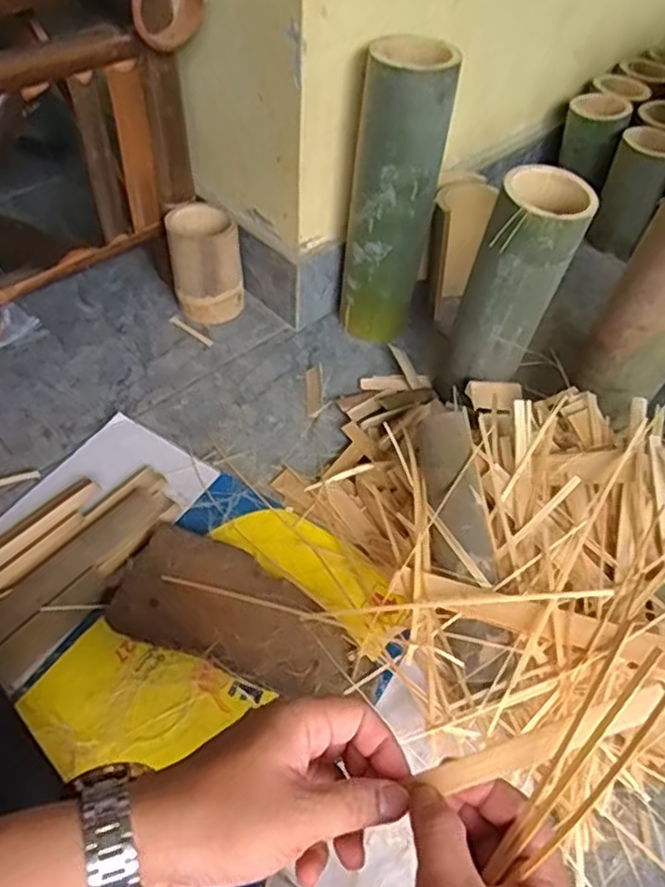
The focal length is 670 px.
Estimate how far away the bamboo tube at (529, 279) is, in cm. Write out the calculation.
Edges: (532, 164), (447, 396)
Real span ≈ 24.8 cm
Span in pixels = sqrt((532 - 447)^2 + (396 - 164)^2) = 247 px
Distance = focal length * real span / span in pixels = 670 * 24.8 / 247 = 67.3 cm
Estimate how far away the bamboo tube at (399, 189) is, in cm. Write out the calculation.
Edges: (416, 35), (378, 342)
Real span ≈ 35.2 cm
Span in pixels = sqrt((416 - 378)^2 + (342 - 35)^2) = 309 px
Distance = focal length * real span / span in pixels = 670 * 35.2 / 309 = 76.3 cm
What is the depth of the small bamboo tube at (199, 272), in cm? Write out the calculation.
Edges: (196, 201), (217, 325)
Real span ≈ 15.7 cm
Span in pixels = sqrt((217 - 196)^2 + (325 - 201)^2) = 126 px
Distance = focal length * real span / span in pixels = 670 * 15.7 / 126 = 83.5 cm
